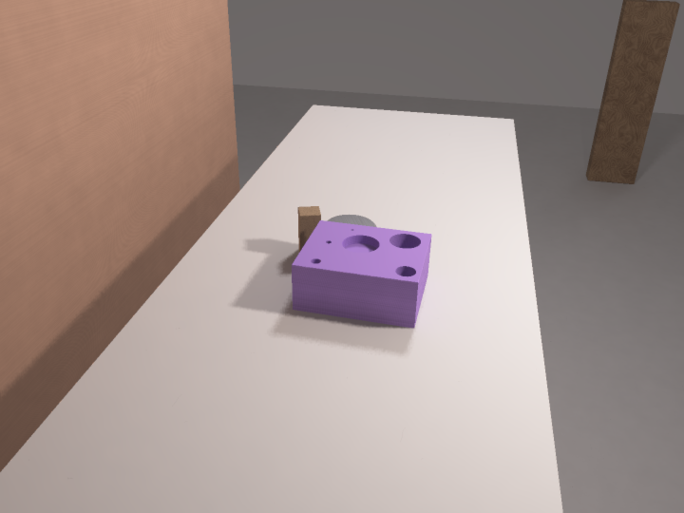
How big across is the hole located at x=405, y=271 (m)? 0.026 m
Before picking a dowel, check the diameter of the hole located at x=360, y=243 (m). 0.052 m
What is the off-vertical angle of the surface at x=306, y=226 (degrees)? 0 deg
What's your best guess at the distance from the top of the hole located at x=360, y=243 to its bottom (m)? 0.013 m
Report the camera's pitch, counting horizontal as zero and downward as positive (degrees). 29 deg
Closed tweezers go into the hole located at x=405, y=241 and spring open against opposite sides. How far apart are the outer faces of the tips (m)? 0.044 m
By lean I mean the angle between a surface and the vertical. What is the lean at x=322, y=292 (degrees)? 0 deg
